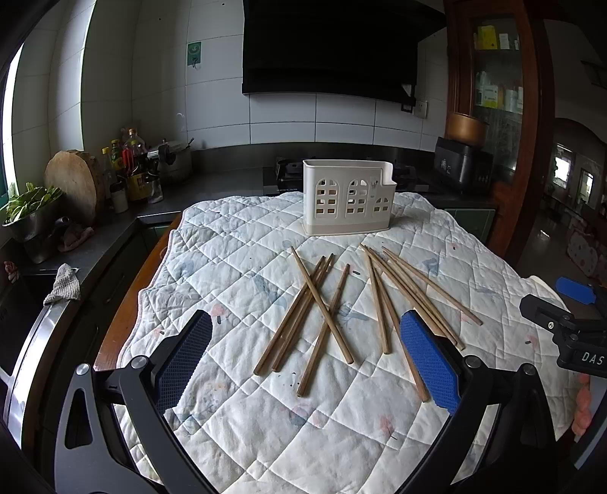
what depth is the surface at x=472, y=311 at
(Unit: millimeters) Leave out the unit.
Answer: 289
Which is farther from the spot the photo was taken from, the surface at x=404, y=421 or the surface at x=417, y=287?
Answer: surface at x=417, y=287
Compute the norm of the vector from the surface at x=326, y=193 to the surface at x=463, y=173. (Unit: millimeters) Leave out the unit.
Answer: 849
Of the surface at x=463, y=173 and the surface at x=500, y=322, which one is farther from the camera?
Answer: surface at x=463, y=173
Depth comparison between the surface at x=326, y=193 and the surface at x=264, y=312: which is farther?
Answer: surface at x=326, y=193
